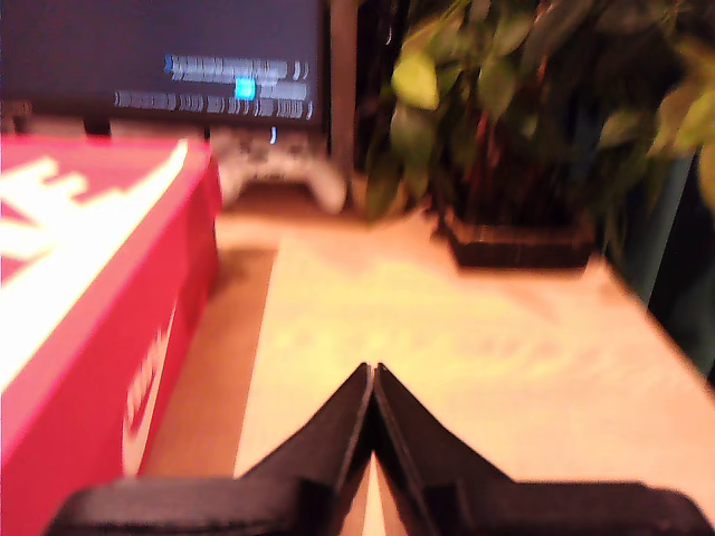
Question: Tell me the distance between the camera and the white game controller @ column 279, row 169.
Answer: Estimated at 0.570 m.

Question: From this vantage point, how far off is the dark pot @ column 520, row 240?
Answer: About 0.440 m from the camera.

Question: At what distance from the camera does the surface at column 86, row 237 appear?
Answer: Its depth is about 0.268 m.

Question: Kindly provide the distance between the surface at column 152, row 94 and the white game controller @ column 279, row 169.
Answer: Roughly 0.165 m.

